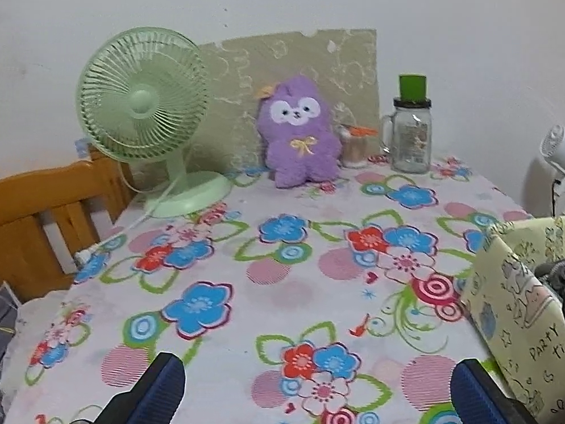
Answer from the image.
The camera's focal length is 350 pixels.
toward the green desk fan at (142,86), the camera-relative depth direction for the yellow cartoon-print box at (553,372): farther
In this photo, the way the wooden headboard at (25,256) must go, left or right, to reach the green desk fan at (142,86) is right.
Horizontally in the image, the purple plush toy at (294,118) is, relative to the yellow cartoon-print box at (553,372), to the left.
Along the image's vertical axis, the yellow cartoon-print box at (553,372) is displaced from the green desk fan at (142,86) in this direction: down.
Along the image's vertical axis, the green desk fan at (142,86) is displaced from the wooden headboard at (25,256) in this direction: up.
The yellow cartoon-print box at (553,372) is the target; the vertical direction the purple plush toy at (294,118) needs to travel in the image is down.
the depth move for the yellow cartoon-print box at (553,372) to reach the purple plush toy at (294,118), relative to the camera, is farther
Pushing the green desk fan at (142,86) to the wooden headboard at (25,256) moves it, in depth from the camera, farther
